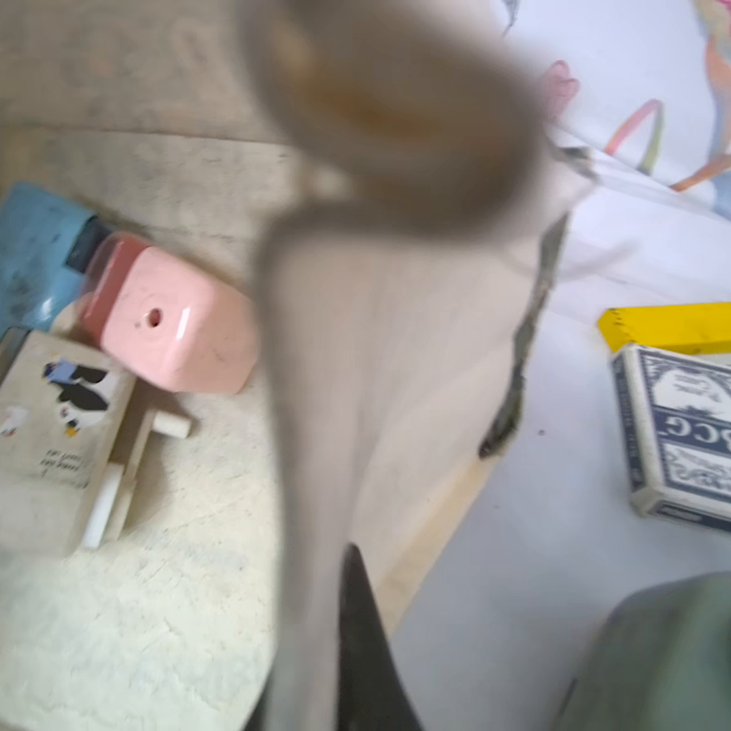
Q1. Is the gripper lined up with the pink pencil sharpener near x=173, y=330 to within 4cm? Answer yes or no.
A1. no

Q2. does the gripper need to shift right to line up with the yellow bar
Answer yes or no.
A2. yes

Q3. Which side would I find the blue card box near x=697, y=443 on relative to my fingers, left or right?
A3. right

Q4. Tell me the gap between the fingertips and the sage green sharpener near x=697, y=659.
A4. ~12.1cm

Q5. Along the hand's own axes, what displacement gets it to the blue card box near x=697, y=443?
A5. 19.2cm to the right, 4.5cm down and 10.6cm forward

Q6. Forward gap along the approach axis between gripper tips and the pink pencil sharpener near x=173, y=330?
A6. ~9.9cm

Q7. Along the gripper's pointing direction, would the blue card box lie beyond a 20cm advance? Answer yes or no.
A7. no

